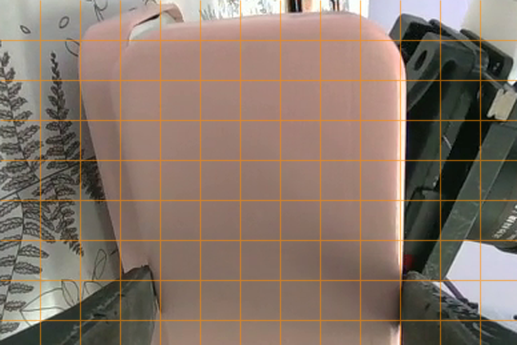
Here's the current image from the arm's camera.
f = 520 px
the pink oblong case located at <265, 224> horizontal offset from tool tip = left by 0.2 cm
